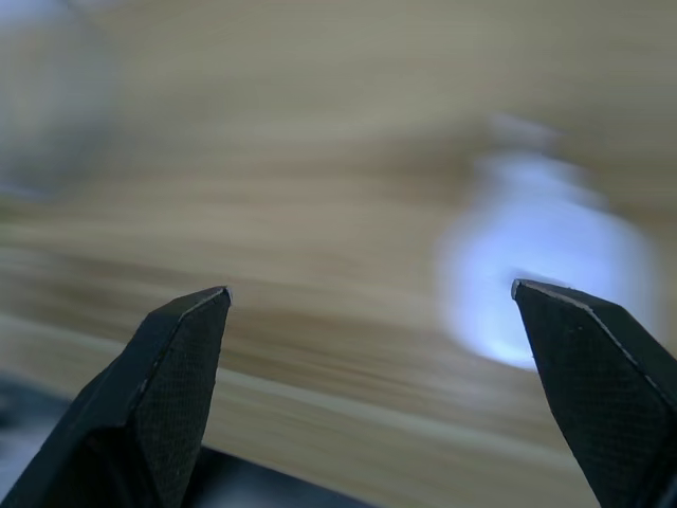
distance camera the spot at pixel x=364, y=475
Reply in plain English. It's about 21.7cm away.
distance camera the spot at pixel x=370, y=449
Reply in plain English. It's about 21.3cm away.
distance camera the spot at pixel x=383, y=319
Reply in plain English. It's about 19.9cm away.
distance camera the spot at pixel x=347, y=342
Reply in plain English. It's about 21.0cm away.
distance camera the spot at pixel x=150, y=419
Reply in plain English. It's about 6.2cm away.
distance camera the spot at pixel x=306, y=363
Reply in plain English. It's about 22.3cm away.
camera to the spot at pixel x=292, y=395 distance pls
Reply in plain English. It's roughly 23.1cm from the lens.
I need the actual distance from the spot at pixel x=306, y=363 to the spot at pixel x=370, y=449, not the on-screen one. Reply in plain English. That's roughly 5.5cm.
